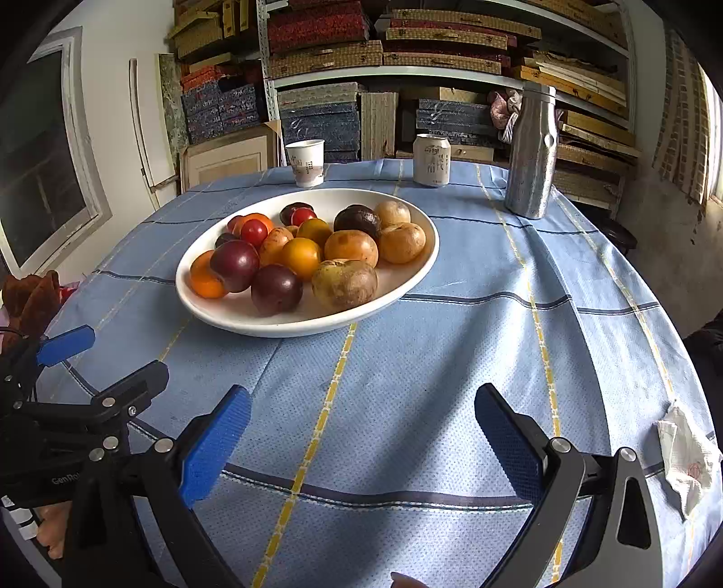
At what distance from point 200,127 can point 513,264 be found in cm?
175.2

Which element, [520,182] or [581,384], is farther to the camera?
[520,182]

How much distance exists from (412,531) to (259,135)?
4.797 ft

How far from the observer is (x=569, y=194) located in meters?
1.006

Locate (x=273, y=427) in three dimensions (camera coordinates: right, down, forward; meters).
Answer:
(-0.055, 0.072, 0.153)

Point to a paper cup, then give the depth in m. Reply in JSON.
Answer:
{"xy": [307, 163], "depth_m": 0.443}

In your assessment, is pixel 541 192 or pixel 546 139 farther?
pixel 541 192

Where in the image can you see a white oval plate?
(415, 271)

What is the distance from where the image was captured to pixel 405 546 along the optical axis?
9.3cm

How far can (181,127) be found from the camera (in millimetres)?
1123

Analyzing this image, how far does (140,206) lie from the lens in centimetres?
103.8

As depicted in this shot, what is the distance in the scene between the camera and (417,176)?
0.437 metres

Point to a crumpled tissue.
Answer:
(686, 457)

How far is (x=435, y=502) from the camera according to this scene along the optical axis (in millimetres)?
110

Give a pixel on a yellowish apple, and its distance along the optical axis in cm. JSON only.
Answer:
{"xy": [345, 284], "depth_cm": 18.0}

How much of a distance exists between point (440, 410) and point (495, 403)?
0.068 metres

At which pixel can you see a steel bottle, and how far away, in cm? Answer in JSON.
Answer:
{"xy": [531, 151], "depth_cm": 29.2}

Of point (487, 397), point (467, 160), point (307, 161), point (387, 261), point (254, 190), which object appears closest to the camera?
point (487, 397)

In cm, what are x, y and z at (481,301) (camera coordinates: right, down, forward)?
(10.0, -0.6, 22.2)

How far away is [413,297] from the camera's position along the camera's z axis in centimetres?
23.2

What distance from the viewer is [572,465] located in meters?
0.052

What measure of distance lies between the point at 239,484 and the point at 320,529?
0.053 metres
